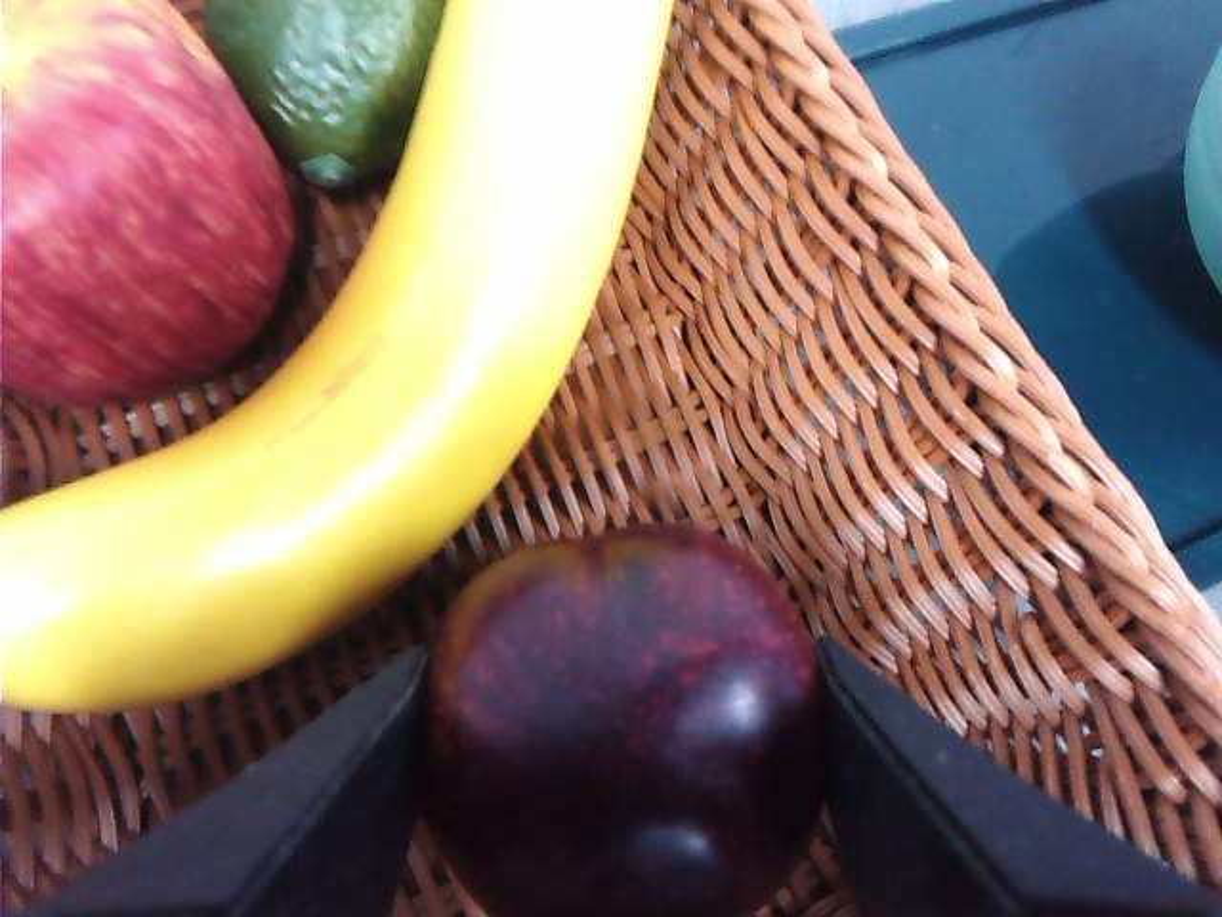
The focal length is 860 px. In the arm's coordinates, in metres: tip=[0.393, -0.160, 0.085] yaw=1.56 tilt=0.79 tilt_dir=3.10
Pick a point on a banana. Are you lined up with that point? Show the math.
Banana: pixel (346, 402)
Where the gripper would land if lowered straight down: (632, 668)
Error right in the picture ≈ -0.044 m
Error up in the picture ≈ 0.041 m
Picture right, in the arm's axes = (cos(yaw), sin(yaw)) = (cos(1.56), sin(1.56)) = (0.011, 1.000)
Picture up, in the arm's axes = (-sin(yaw), cos(yaw)) = (-1.000, 0.011)
Move = error right × picture right + error up × picture up = -0.044 × (0.011, 1.000) + 0.041 × (-1.000, 0.011) = (-0.041, -0.044) m
New position = tip + move = (0.393, -0.160) + (-0.041, -0.044) = (0.352, -0.204) m
Length of the move = √((-0.041)² + (-0.044)²) = 0.060 m
Lined up (within 0.02 m)? 0.060 ≥ 0.02, so no
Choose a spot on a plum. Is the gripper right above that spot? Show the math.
Plum: pixel (625, 726)
Where the gripper would land if lowered straight down: (632, 668)
Error right in the picture ≈ -0.002 m
Error up in the picture ≈ -0.012 m
Picture right, in the arm's axes = (cos(yaw), sin(yaw)) = (cos(1.56), sin(1.56)) = (0.011, 1.000)
Picture up, in the arm's axes = (-sin(yaw), cos(yaw)) = (-1.000, 0.011)
Move = error right × picture right + error up × picture up = -0.002 × (0.011, 1.000) + (-0.012) × (-1.000, 0.011) = (0.012, -0.002) m
New position = tip + move = (0.393, -0.160) + (0.012, -0.002) = (0.405, -0.162) m
Length of the move = √(0.012² + (-0.002)²) = 0.012 m
Lined up (within 0.02 m)? 0.012 < 0.02, so yes
